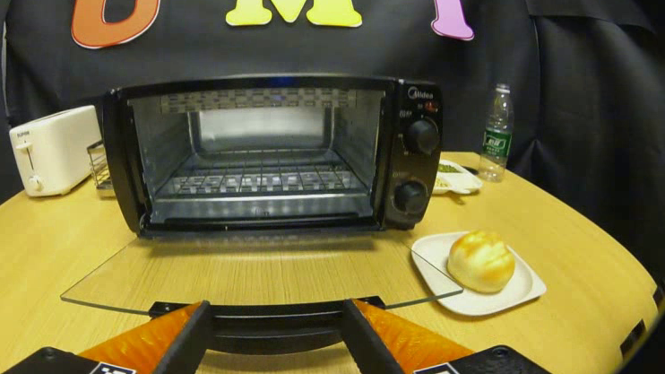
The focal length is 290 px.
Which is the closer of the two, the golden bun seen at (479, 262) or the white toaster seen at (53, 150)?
The golden bun.

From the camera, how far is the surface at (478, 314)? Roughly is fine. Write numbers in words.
Twenty centimetres.

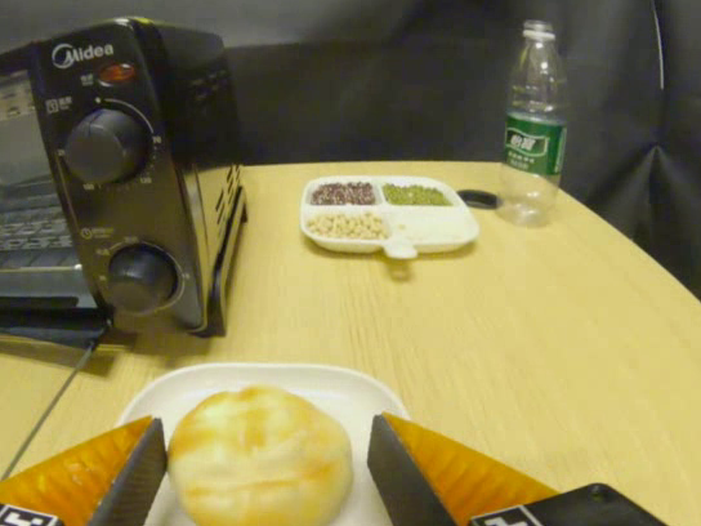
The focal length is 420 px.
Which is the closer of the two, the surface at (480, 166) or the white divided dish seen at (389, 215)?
The white divided dish seen at (389, 215).

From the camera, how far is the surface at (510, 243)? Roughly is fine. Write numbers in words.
Thirty-nine centimetres.

